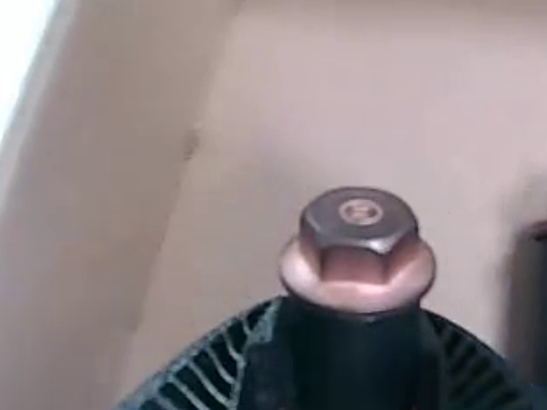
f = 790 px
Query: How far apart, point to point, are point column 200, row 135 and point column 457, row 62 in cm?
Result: About 6.2 cm.
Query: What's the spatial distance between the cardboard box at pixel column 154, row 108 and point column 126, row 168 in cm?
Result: Somewhere around 1.5 cm.
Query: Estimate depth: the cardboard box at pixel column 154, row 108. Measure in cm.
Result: It's about 17.3 cm away.
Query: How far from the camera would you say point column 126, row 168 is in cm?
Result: 16.8 cm or so.
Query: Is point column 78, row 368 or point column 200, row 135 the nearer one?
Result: Point column 78, row 368, I think.
